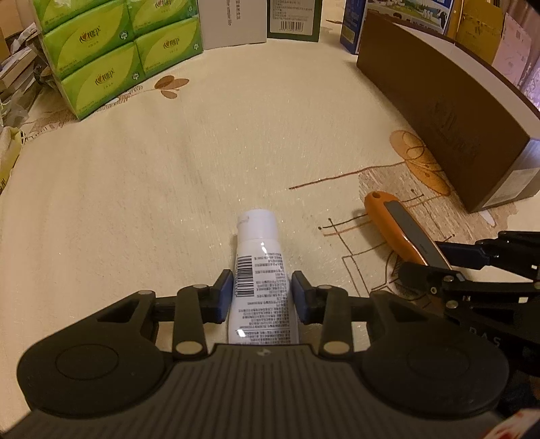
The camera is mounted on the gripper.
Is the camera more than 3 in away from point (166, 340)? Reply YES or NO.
YES
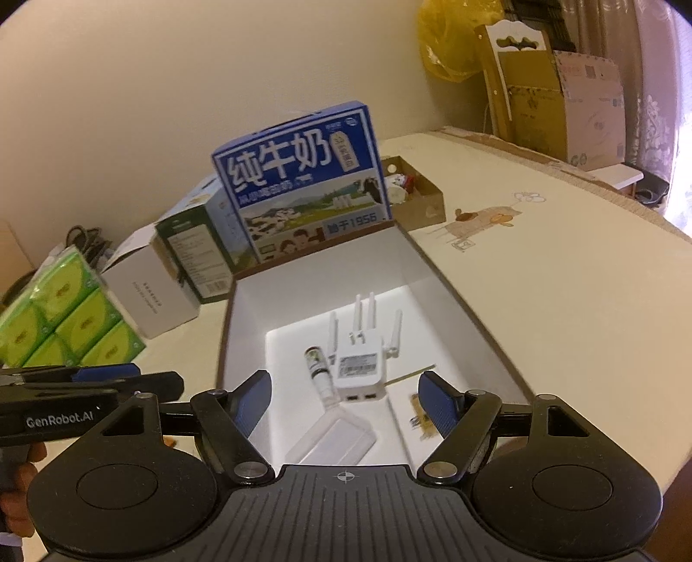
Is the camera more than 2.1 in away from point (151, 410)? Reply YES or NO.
YES
